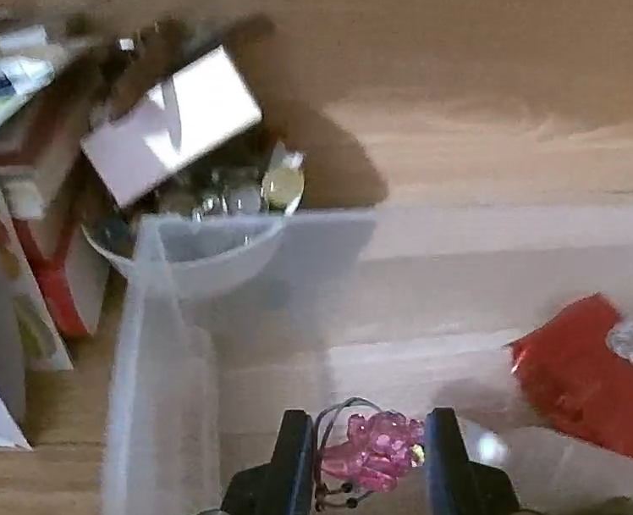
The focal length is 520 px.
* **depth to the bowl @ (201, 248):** 19.4 cm
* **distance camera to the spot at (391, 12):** 25.2 cm
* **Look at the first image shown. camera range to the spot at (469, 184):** 32.8 cm
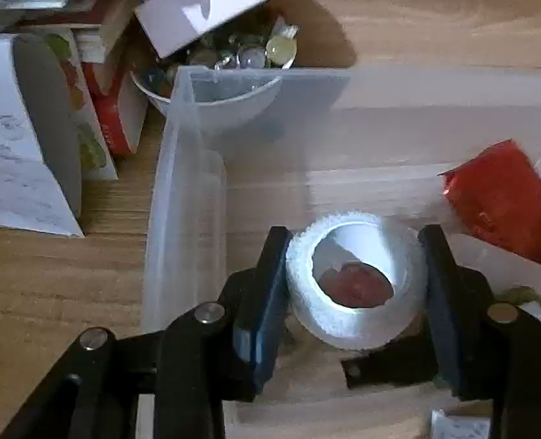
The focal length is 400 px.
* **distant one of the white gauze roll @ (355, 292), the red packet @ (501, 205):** The red packet
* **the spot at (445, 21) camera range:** 27.5 cm
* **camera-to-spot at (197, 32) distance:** 20.2 cm
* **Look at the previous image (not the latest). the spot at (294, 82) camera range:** 27.3 cm
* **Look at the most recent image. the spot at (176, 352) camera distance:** 7.7 cm
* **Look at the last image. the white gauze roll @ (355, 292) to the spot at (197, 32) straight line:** 16.7 cm
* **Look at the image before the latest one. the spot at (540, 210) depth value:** 19.8 cm
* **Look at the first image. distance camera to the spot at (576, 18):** 25.7 cm
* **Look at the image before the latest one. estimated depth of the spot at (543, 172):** 32.7 cm
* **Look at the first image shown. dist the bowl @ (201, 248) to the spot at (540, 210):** 13.5 cm
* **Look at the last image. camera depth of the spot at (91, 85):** 19.5 cm
